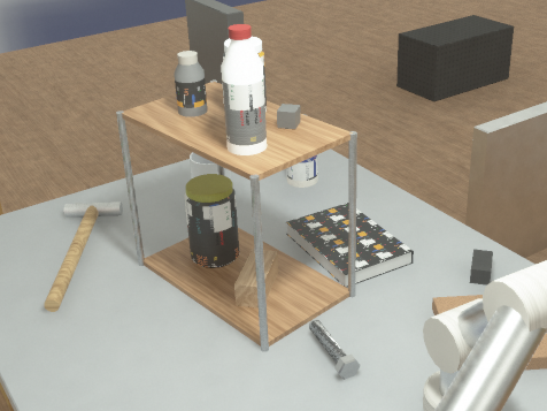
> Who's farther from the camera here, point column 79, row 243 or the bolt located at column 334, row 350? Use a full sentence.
Given point column 79, row 243 and the bolt located at column 334, row 350, the farther one from the lens is point column 79, row 243.
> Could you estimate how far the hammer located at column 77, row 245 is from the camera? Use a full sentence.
Looking through the camera, the hammer located at column 77, row 245 is about 140 cm away.
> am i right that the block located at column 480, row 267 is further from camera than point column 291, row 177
No
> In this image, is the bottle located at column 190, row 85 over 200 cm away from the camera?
No
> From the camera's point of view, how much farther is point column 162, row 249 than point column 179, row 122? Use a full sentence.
Measured from the camera, point column 162, row 249 sits behind point column 179, row 122 by 23 cm.
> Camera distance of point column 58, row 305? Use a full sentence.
The distance from the camera to point column 58, row 305 is 126 cm.
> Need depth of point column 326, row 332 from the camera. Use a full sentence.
From the lens, point column 326, row 332 is about 115 cm away.
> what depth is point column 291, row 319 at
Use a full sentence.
In this image, the depth of point column 291, row 319 is roughly 121 cm.
